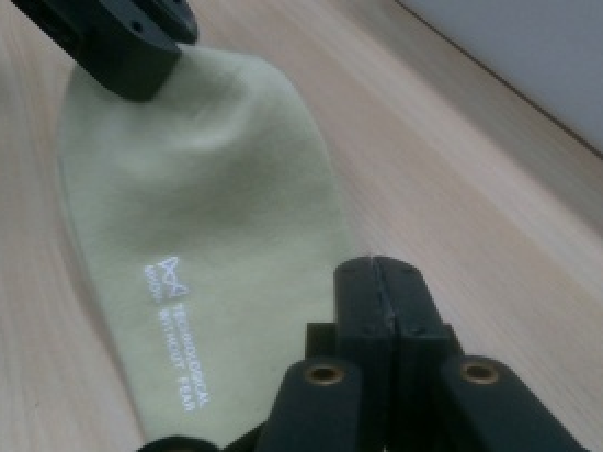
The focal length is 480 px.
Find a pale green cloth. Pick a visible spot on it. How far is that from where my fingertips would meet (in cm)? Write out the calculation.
Where the fingertips would meet: pixel (365, 291), depth ≈ 11.2 cm
Pale green cloth: pixel (207, 218), depth ≈ 15.9 cm
Forward = object depth - fingertip depth = 15.9 - 11.2 = 4.7 cm
Right of the fingertips ≈ -4.9 cm
Down from the fingertips ≈ -2.1 cm
Total distance = √(forward² + right² + down²) = √(4.7² + (-4.9)² + (-2.1)²) = 7.1 cm
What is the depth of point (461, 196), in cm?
18.8
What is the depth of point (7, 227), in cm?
18.5
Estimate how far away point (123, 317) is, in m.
0.150
